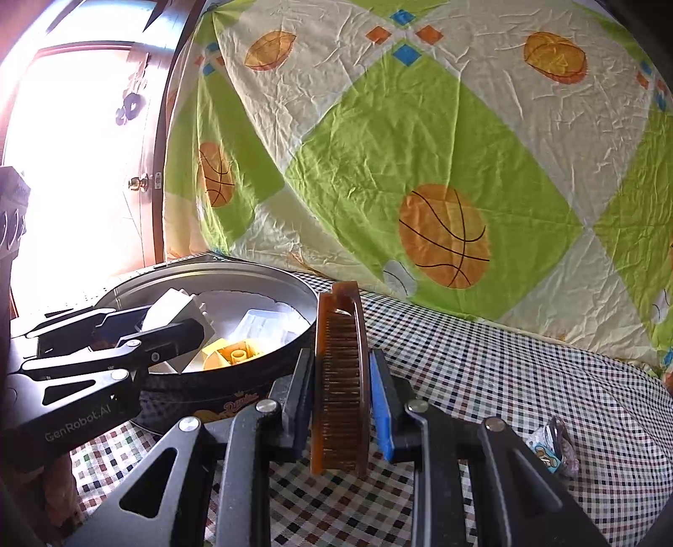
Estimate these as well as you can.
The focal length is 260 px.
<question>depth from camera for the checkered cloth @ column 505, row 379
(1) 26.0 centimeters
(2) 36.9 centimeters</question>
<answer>1</answer>
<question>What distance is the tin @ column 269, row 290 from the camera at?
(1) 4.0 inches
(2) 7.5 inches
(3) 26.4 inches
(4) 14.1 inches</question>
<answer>4</answer>
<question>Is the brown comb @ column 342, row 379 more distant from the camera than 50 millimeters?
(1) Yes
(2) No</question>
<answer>1</answer>
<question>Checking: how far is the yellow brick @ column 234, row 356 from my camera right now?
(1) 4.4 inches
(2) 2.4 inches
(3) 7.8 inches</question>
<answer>3</answer>
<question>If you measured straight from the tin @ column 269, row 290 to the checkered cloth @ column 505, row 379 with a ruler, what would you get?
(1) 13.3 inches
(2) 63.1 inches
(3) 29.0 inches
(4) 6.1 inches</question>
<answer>1</answer>
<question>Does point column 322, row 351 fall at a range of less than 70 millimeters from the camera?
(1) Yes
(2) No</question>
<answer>2</answer>
